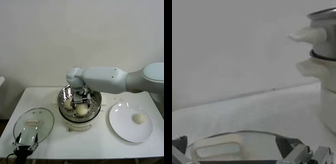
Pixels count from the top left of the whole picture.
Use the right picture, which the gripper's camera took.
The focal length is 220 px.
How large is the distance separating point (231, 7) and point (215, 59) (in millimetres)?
166

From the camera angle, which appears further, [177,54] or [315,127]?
[177,54]

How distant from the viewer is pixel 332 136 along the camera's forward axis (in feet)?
1.405

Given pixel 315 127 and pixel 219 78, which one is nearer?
pixel 315 127

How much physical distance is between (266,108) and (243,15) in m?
0.287

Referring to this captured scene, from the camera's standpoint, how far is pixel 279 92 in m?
0.704

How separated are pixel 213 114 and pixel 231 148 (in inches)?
11.78

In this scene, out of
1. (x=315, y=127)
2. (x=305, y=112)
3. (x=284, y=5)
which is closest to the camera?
(x=315, y=127)

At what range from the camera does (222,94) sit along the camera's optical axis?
0.733 m

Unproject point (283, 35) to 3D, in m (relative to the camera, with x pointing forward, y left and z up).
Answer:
(0.697, -0.087, 0.141)

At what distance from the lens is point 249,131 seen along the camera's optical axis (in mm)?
492

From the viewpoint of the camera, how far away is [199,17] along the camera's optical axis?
668 mm

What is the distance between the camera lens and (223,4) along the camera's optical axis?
66.3 cm

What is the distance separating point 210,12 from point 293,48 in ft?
0.906

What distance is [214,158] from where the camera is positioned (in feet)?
1.112

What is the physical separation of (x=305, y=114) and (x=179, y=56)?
42.5 centimetres

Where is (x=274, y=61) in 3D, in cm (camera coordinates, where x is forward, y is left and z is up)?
(71.5, -6.0, 6.5)

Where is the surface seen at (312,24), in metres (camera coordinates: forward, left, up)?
(0.400, -0.098, 0.098)

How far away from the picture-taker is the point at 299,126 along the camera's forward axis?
19.06 inches

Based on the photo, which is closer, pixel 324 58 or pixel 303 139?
pixel 324 58

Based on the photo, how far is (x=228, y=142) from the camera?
0.337 metres

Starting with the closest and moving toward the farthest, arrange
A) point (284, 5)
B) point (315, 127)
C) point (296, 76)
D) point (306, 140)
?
point (306, 140) < point (315, 127) < point (284, 5) < point (296, 76)

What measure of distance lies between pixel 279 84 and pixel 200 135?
0.325m
